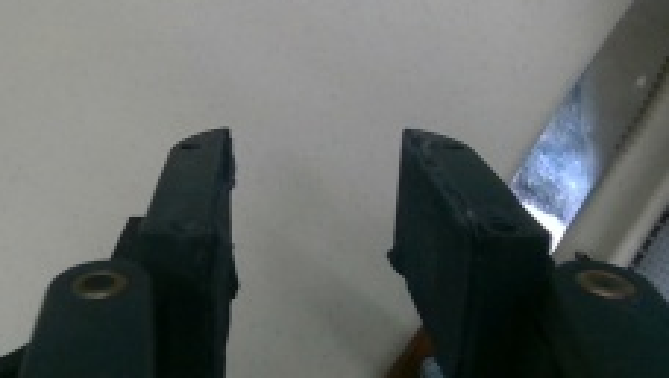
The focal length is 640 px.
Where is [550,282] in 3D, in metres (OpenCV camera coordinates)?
(0.023, 0.010, 0.074)

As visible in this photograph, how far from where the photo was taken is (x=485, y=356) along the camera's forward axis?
3.01 inches

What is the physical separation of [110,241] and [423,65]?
8.5 centimetres

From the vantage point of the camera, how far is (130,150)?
0.502 ft

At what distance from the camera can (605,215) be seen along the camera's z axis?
13.8 cm

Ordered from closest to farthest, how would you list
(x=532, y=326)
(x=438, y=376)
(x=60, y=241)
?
(x=532, y=326), (x=438, y=376), (x=60, y=241)

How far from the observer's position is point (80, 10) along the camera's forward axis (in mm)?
168

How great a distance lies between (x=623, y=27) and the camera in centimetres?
15.3

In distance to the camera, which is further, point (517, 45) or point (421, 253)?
point (517, 45)

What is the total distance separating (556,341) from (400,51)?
0.335 feet

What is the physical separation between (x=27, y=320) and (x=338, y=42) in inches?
3.88

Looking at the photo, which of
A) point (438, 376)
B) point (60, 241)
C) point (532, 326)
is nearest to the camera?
point (532, 326)

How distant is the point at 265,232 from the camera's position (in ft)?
0.474

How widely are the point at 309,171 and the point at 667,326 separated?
0.092m

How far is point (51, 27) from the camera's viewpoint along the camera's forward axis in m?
0.166

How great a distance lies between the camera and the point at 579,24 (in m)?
0.157

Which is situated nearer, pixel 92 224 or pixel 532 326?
pixel 532 326

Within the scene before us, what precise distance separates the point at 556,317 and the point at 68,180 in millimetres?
121

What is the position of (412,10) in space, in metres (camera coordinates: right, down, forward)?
(0.019, -0.045, 0.161)

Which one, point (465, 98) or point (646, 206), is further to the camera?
point (465, 98)

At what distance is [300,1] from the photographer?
0.164 meters

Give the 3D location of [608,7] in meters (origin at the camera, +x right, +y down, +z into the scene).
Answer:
(0.065, -0.044, 0.158)
